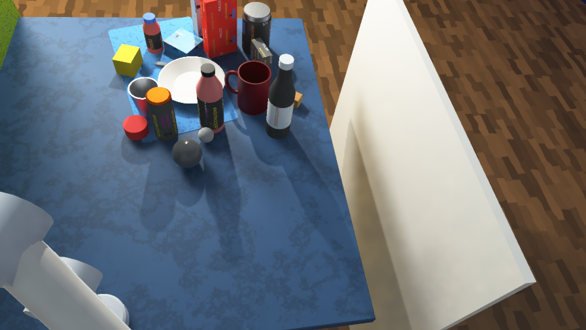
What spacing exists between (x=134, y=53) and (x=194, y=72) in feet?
0.511

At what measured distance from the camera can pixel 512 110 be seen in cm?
252.3

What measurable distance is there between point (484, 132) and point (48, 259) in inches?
95.16

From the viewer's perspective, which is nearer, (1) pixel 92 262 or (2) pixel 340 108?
(1) pixel 92 262

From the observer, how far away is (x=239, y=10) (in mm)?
2766

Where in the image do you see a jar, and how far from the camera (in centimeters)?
(256, 24), 107.0 centimeters

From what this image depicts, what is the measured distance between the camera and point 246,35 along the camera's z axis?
1.108 metres

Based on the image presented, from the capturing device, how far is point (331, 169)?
97.4cm

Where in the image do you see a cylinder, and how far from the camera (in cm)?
[136, 127], 94.2 cm

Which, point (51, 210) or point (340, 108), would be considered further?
point (340, 108)

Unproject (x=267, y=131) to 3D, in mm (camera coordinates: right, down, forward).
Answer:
(-64, -82, 1006)

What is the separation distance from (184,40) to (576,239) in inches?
82.18

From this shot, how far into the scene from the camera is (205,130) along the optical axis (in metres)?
0.950

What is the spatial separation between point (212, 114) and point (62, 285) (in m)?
0.563

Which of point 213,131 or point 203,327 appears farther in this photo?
point 213,131

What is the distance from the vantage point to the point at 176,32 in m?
1.138

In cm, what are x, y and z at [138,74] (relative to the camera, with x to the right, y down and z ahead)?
(-40.8, -23.9, 107.3)

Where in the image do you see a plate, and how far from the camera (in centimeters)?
(186, 77), 108.0 centimeters

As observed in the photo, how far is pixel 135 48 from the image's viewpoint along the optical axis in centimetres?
105.7

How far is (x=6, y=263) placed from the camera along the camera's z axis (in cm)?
39.6

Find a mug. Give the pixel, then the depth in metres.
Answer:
[251,92], 0.973 metres
